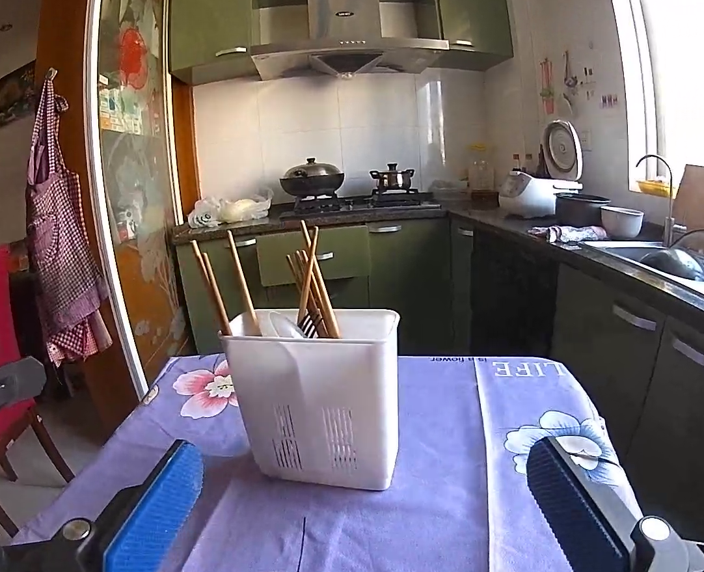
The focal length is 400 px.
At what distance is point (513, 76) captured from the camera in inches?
72.98

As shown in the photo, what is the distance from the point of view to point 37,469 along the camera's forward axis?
1258 mm

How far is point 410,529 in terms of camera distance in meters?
0.285

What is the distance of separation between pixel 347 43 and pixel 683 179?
1.488 meters

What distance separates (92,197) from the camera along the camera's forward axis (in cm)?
105.5

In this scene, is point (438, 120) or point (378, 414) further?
point (438, 120)

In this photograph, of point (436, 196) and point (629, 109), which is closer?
point (629, 109)

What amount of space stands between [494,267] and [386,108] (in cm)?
130.3

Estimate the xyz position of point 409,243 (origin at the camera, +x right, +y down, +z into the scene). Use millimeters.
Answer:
(259, -197, 1805)

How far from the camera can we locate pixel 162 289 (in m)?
1.600

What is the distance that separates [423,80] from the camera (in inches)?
84.65

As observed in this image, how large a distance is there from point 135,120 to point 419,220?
4.315 feet

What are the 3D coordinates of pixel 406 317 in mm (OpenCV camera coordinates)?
(265, 149, 1921)

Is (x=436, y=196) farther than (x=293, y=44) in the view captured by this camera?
Yes

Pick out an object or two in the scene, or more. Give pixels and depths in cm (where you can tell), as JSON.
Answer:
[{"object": "purple flowered tablecloth", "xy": [429, 557], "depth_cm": 25.5}, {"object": "glass sliding door", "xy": [136, 199]}, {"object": "white spoon", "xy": [285, 326], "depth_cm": 35.8}, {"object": "white slotted utensil holder", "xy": [324, 401], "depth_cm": 30.8}]

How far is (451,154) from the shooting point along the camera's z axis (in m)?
2.291

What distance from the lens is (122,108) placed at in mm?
1254

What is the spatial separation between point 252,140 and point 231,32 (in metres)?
0.669
